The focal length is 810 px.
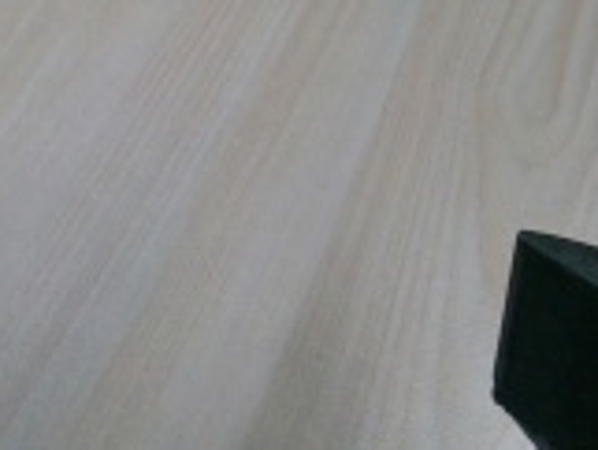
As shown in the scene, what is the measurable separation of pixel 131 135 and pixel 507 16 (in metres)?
0.110

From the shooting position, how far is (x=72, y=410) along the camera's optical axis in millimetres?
147

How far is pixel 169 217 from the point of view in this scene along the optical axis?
175mm

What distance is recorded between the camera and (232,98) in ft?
0.648

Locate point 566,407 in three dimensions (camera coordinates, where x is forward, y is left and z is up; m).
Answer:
(0.096, -0.029, -0.020)

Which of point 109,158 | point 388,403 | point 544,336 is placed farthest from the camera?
point 109,158

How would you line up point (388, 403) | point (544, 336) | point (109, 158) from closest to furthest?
point (544, 336)
point (388, 403)
point (109, 158)

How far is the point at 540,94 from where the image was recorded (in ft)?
0.707

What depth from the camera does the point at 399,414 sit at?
0.525ft

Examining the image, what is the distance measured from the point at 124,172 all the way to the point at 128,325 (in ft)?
0.126

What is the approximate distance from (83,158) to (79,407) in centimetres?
6.0

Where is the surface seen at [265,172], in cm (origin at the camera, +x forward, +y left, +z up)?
(18.7, 0.8, 1.2)

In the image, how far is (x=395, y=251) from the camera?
18.1 centimetres

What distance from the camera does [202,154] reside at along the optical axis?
187mm

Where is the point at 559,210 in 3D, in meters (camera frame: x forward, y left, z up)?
(0.195, -0.057, 0.003)

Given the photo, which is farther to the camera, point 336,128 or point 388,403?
point 336,128

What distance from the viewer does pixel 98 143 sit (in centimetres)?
18.4

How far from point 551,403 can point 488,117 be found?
12.0cm

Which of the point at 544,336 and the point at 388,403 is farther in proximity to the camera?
the point at 388,403

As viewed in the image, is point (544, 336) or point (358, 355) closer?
point (544, 336)

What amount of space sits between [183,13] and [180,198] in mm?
60

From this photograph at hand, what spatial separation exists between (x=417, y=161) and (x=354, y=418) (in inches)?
2.62

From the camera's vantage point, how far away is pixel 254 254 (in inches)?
6.85
